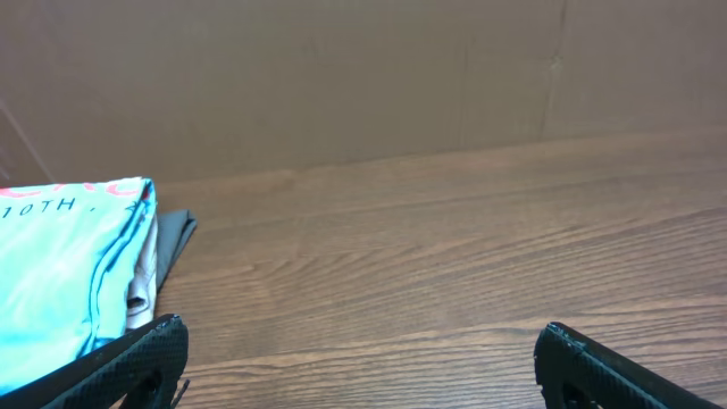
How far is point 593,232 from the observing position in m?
0.41

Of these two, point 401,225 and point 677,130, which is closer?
point 401,225

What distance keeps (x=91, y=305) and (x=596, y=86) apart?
0.73 metres

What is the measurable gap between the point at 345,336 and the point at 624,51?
61.6 centimetres

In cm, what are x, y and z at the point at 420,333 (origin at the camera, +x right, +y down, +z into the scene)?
(4.6, 10.5, 30.3)

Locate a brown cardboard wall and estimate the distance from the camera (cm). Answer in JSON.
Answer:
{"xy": [340, 78], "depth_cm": 54.8}

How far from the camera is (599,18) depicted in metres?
0.55

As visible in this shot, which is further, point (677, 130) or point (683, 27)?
point (677, 130)

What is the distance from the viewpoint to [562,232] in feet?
1.34

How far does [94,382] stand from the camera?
0.06 m

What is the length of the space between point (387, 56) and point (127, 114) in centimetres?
39.1

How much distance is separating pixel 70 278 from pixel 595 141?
729mm

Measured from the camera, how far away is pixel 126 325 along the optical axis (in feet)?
0.97

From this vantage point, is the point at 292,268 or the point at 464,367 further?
the point at 292,268

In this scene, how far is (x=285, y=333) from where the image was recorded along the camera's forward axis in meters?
0.31

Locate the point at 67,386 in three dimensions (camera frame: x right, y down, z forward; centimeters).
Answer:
(-4.8, 2.9, 5.9)

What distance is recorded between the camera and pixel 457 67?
22.03 inches

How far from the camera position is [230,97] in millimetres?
542
